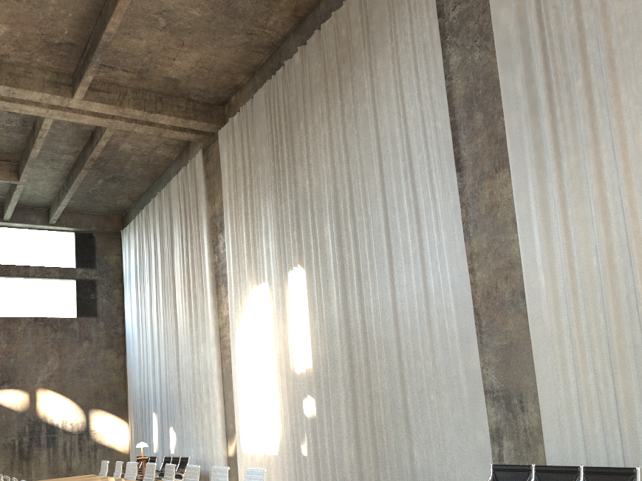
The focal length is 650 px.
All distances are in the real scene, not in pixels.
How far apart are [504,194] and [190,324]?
426 inches

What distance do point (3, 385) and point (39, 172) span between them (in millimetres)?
7046

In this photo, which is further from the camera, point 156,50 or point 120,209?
point 120,209

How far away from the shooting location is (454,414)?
28.8ft

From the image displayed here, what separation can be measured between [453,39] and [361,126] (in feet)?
6.94

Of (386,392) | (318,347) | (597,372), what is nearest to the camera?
(597,372)

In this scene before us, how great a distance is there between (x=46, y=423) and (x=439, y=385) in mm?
16523

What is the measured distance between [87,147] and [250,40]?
635cm

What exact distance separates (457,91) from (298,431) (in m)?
6.82

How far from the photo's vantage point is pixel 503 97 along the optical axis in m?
8.59

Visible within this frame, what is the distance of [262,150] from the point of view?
47.0ft

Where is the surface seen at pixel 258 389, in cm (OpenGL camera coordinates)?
(-135, -324, -1382)

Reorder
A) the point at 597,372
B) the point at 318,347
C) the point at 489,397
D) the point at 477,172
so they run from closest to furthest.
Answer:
the point at 597,372 → the point at 489,397 → the point at 477,172 → the point at 318,347

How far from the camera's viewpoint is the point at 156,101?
15708 millimetres

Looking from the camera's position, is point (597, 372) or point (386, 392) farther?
point (386, 392)

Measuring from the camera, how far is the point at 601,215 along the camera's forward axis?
23.5 feet

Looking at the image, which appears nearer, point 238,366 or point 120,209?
point 238,366

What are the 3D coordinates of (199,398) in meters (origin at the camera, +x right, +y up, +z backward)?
(-3.12, -4.07, -16.37)

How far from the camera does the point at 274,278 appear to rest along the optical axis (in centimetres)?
1346

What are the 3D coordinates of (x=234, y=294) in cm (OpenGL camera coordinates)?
(-201, -127, -1503)

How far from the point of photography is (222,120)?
54.3 feet

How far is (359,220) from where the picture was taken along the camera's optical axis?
36.2 feet

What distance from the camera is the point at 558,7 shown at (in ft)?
26.4
